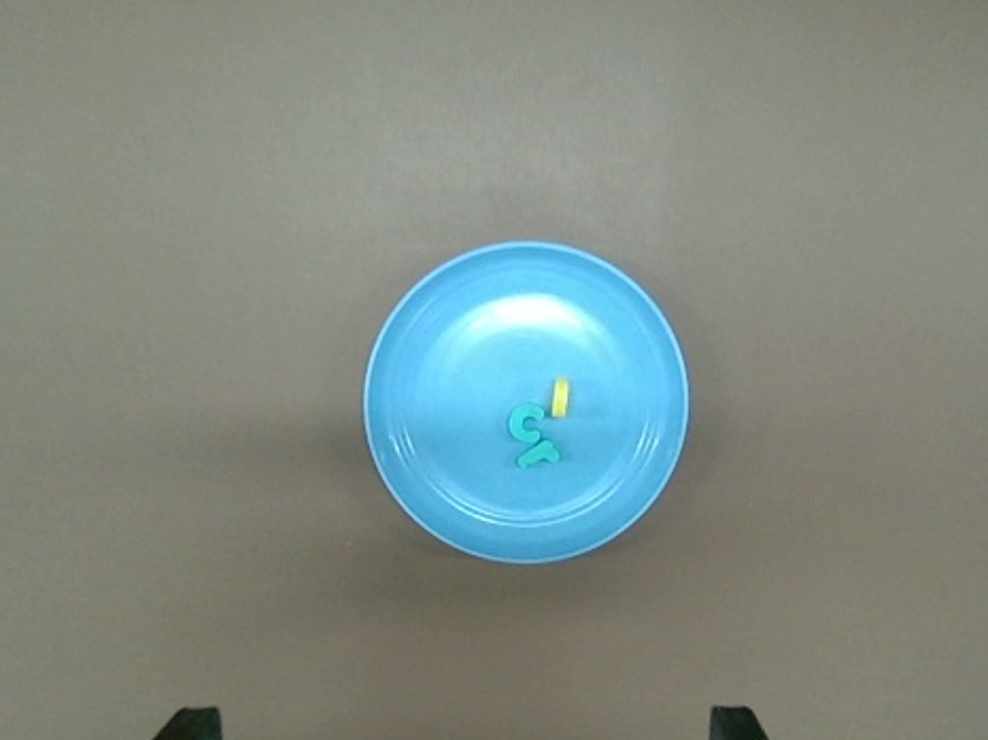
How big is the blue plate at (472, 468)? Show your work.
Physical size ~ 19.8 cm
Edges: (364, 402), (689, 402)
Apparent size = 689 - 364 = 325 px
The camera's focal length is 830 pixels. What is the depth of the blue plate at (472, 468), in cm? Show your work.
Distance from the camera = focal length * physical size / apparent size = 830 * 19.8 / 325 = 50.6 cm
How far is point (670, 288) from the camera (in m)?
0.52
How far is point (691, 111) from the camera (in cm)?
49.9
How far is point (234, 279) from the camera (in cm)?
50.5
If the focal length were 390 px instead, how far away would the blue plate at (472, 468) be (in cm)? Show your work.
Distance from the camera = focal length * physical size / apparent size = 390 * 19.8 / 325 = 23.8 cm
